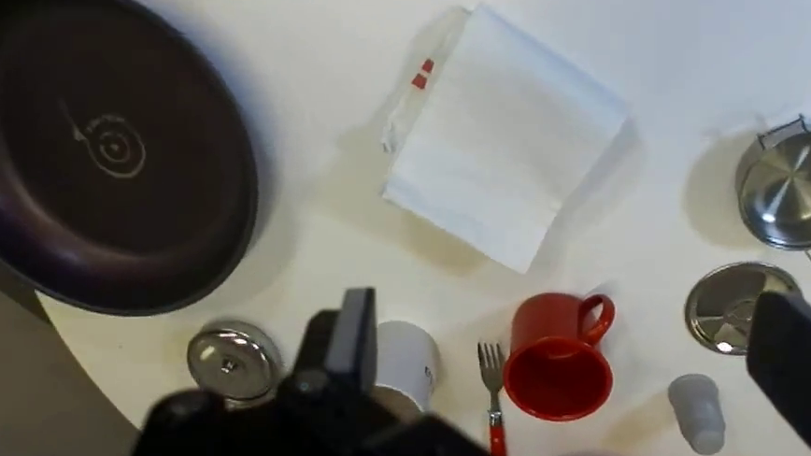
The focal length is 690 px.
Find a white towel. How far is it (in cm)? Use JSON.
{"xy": [519, 121], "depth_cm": 54.6}
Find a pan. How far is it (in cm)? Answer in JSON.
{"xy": [83, 141], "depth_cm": 64.1}
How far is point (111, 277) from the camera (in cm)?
68.0
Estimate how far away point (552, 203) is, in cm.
56.9
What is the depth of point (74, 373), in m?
1.603
